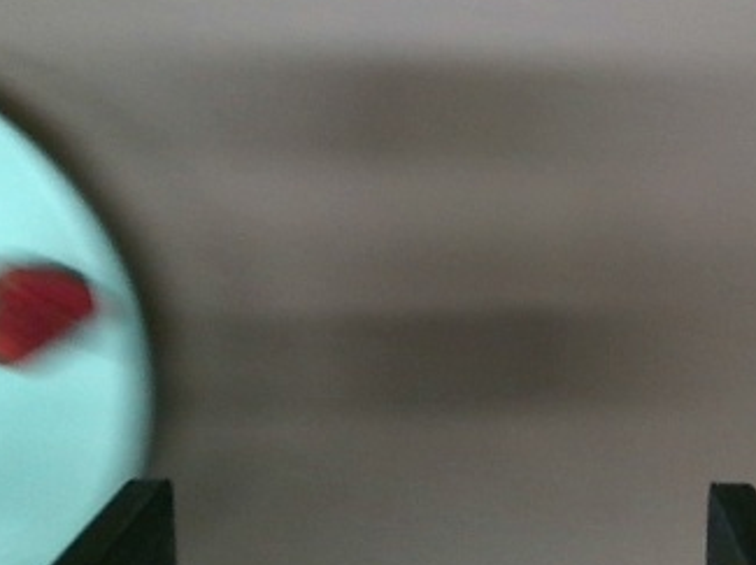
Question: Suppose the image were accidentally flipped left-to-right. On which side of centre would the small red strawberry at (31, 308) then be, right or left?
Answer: right

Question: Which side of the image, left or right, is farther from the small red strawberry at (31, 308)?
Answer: right

